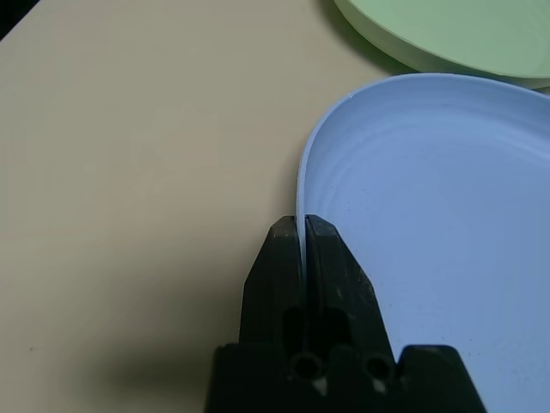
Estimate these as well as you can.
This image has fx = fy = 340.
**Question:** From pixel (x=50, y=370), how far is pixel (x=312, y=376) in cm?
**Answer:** approx 9.0 cm

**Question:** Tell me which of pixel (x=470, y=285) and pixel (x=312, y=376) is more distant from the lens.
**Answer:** Pixel (x=470, y=285), it's more distant.

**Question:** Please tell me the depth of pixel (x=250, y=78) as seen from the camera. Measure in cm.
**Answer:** It's roughly 18.2 cm from the lens.

